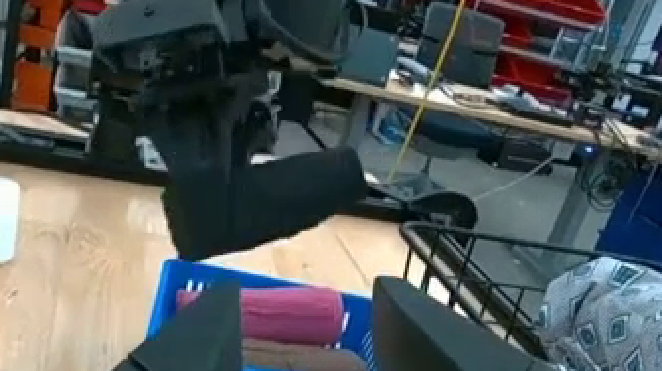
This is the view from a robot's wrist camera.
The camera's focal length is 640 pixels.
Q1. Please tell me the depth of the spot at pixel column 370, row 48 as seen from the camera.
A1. 233.3 centimeters

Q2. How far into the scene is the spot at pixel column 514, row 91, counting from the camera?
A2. 300.5 centimeters

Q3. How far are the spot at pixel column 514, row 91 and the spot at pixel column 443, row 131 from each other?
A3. 39.0 centimeters

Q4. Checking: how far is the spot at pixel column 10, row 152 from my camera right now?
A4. 63.5 centimeters

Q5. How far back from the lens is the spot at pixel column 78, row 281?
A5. 47.6 centimeters

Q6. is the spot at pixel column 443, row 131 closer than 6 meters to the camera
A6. yep

